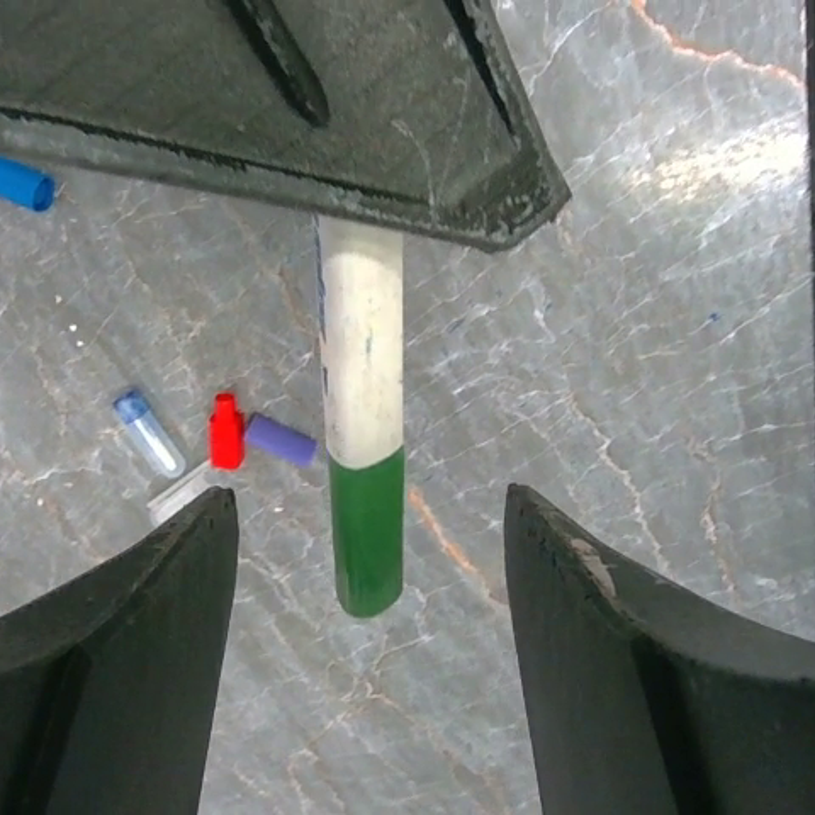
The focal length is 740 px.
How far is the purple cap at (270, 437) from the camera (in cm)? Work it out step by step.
Real size: about 3.1 cm
Endpoints: (248, 427), (313, 456)
Apparent size = sqrt((313 - 248)^2 + (456 - 427)^2) = 71 px
Depth = focal length * real size / apparent size = 740 * 3.1 / 71 = 32.3 cm
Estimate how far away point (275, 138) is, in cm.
8.3
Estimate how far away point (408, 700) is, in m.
0.389
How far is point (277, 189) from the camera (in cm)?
8.5
